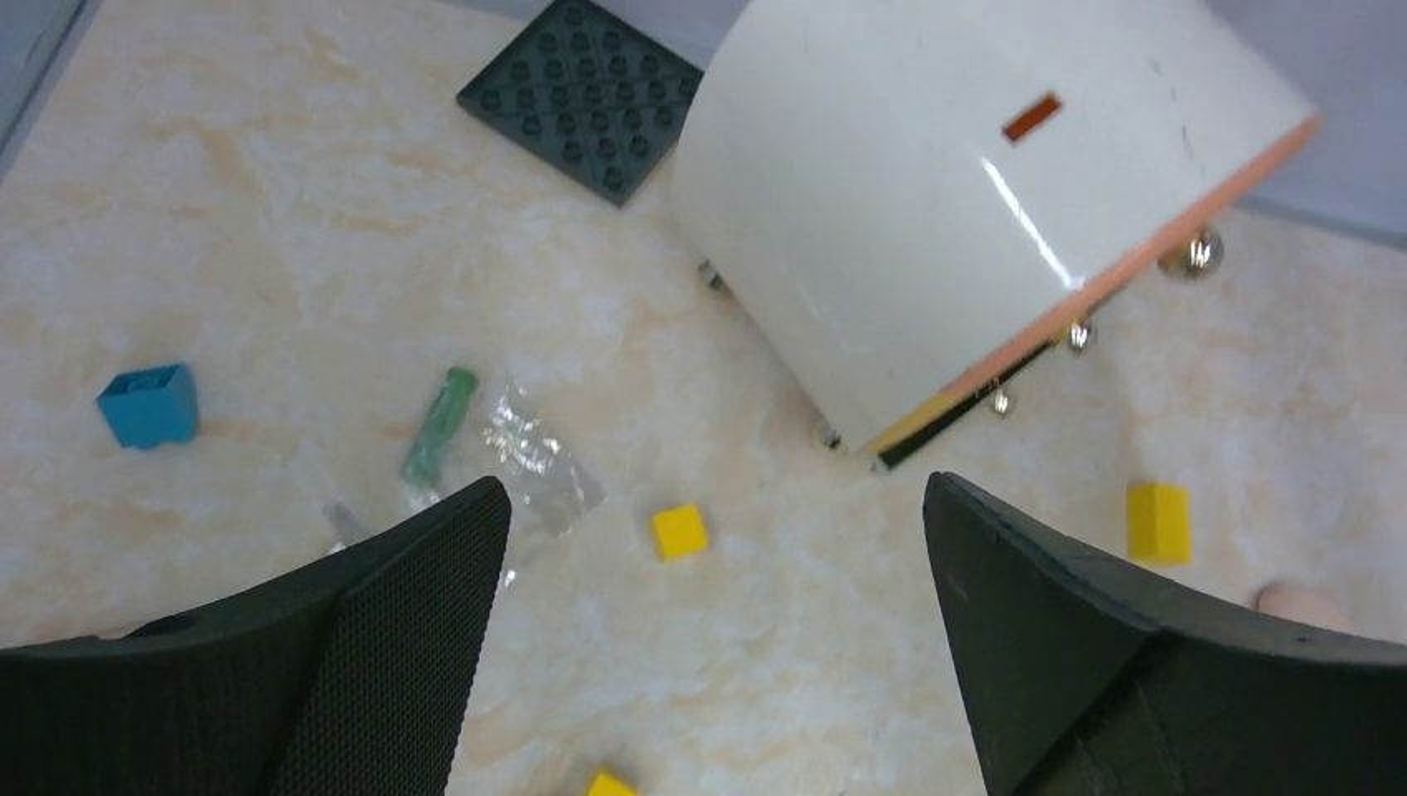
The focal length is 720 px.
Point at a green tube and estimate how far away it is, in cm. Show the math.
Position in the image: (442, 422)
Endpoints: (414, 486), (463, 368)
Size in the image = √((463 - 414)² + (486 - 368)²) = 128 px
Physical size ≈ 7.0 cm
Depth = focal length × physical size / size in the image = 720 × 7.0 / 128 = 39.4 cm
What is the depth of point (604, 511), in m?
0.41
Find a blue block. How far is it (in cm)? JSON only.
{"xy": [148, 407], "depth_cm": 35.4}
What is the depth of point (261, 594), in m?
0.08
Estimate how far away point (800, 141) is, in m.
0.28
